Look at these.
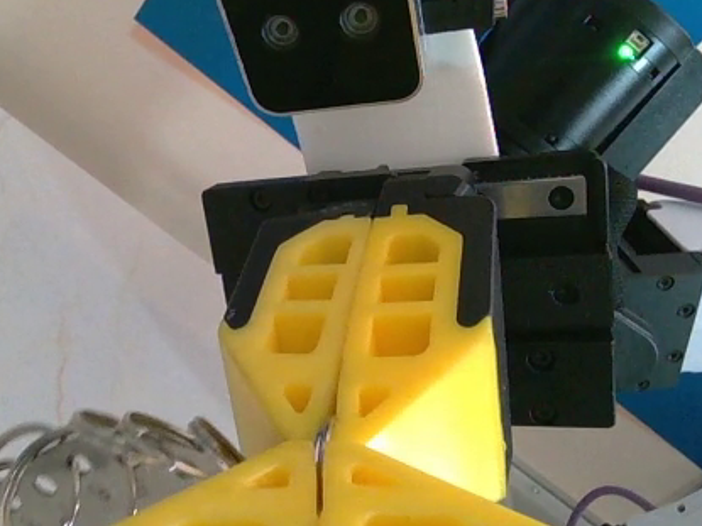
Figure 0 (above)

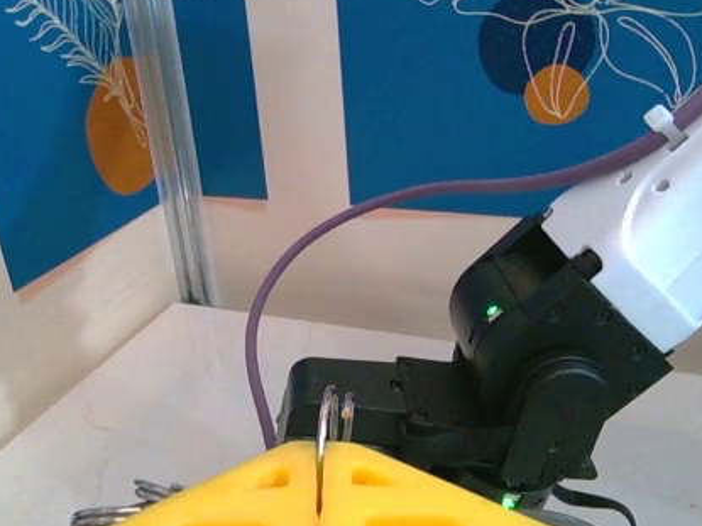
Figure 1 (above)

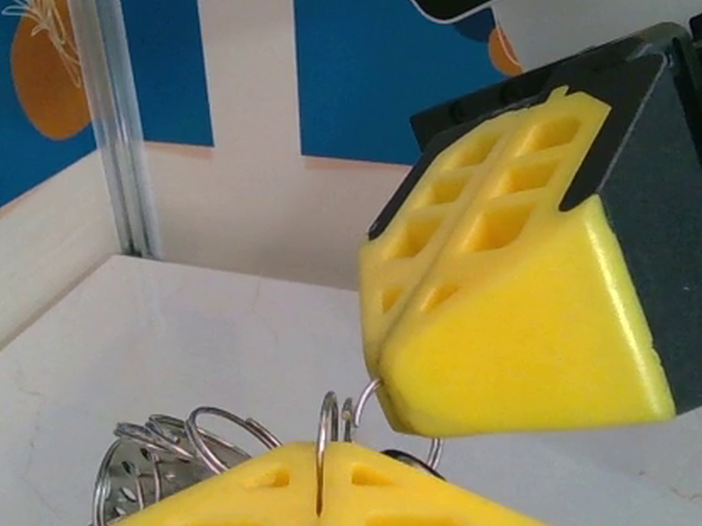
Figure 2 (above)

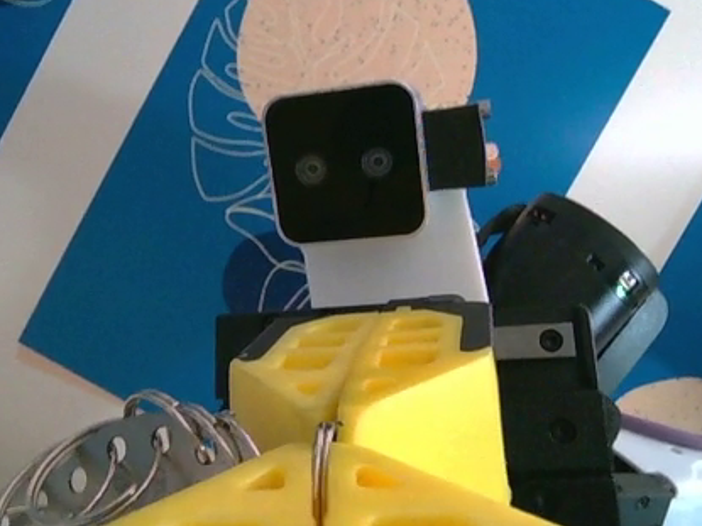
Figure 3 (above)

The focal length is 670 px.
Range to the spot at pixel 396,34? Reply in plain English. About 65.2 centimetres.
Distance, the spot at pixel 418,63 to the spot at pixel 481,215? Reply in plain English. Best guess: 16.4 centimetres.
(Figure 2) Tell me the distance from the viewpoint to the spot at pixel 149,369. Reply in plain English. It's 62.4 centimetres away.
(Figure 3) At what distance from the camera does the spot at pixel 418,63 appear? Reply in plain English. It's roughly 65.6 centimetres from the lens.
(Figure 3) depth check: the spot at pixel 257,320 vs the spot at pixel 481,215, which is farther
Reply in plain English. I think the spot at pixel 481,215.
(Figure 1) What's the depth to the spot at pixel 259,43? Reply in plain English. Roughly 74.9 centimetres.
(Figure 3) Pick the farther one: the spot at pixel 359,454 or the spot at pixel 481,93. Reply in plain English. The spot at pixel 481,93 is further.
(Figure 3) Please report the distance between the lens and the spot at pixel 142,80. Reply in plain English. I'd say 64.5 centimetres.
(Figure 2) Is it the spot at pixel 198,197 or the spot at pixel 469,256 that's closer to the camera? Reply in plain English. I'd say the spot at pixel 469,256.
